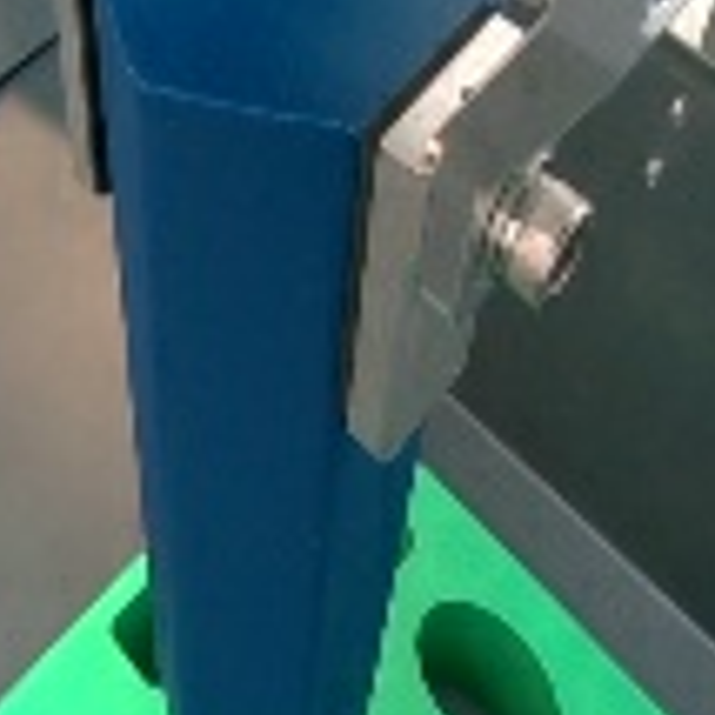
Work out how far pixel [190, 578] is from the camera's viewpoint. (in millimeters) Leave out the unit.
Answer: 168
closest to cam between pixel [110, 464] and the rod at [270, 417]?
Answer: rod at [270, 417]
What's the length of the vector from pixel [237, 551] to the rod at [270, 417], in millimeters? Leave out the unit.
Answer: 27
